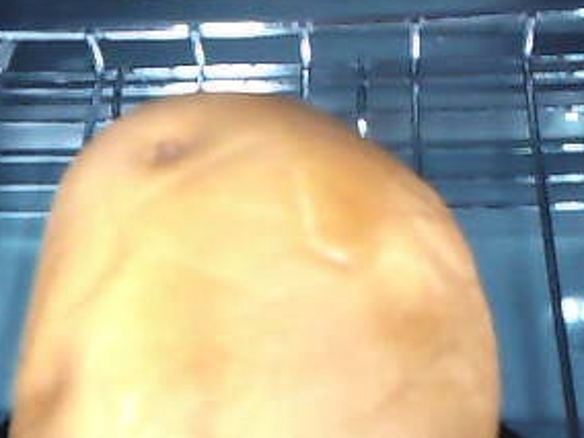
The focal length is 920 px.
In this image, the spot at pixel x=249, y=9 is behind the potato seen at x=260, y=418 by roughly 198 millimetres.
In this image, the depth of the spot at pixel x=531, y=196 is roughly 247 millimetres.
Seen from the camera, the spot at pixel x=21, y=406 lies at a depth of 95 millimetres.
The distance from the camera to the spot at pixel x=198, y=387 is 84 millimetres.
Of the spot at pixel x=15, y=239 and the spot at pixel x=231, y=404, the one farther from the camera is the spot at pixel x=15, y=239.
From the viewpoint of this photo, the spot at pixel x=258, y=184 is 92 millimetres away.
